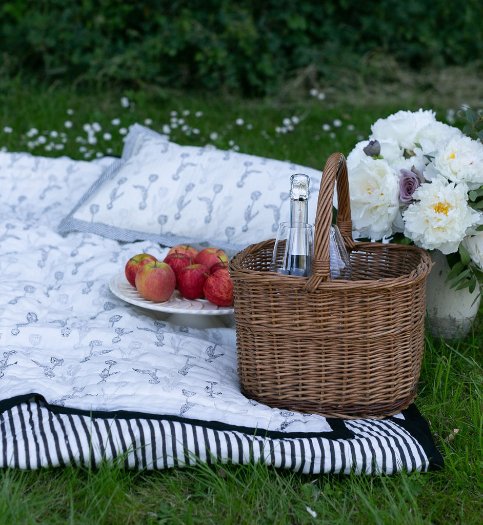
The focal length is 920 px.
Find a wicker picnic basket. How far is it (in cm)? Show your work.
Pixel: (331, 321)
Endpoints: (321, 411), (344, 157)
Apparent span = √((344 − 321)² + (411 − 157)²) = 255 px
True span ≈ 39.4 cm
Depth = focal length × true span / apparent span = 920 × 39.4 / 255 = 142.1 cm
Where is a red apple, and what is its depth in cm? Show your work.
Pixel: (155, 281)
Endpoints: (148, 262), (163, 301)
Apparent span = √((163 − 148)² + (301 − 262)²) = 42 px
True span ≈ 7.4 cm
Depth = focal length × true span / apparent span = 920 × 7.4 / 42 = 162.1 cm
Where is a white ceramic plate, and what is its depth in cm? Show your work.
Pixel: (168, 305)
Endpoints: (109, 287), (232, 312)
Apparent span = √((232 − 109)² + (312 − 287)²) = 126 px
True span ≈ 22.8 cm
Depth = focal length × true span / apparent span = 920 × 22.8 / 126 = 166.5 cm
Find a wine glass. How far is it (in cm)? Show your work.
Pixel: (293, 249)
Endpoints: (289, 275), (298, 222)
Apparent span = √((298 − 289)² + (275 − 222)²) = 54 px
True span ≈ 8.6 cm
Depth = focal length × true span / apparent span = 920 × 8.6 / 54 = 146.5 cm
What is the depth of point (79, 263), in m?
1.921
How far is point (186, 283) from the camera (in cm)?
168.2
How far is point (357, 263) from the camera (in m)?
1.629
